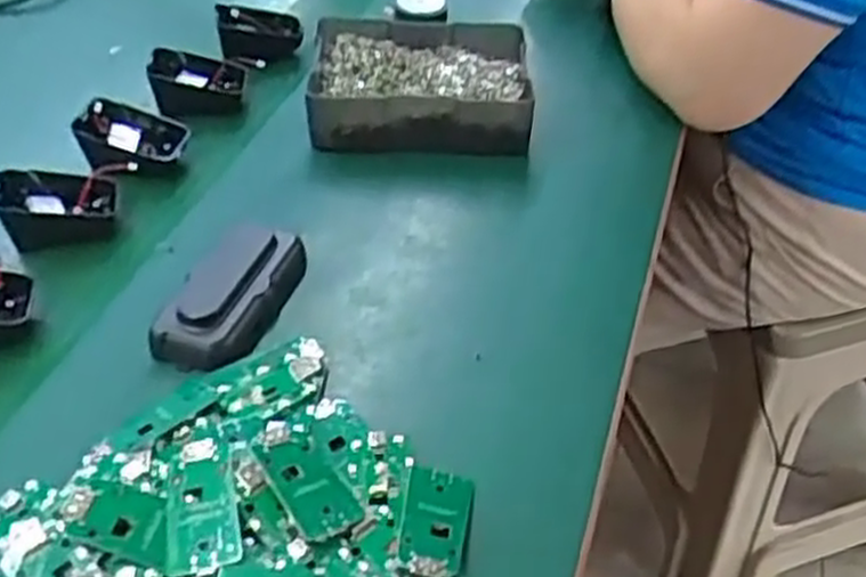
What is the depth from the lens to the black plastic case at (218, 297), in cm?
51.3
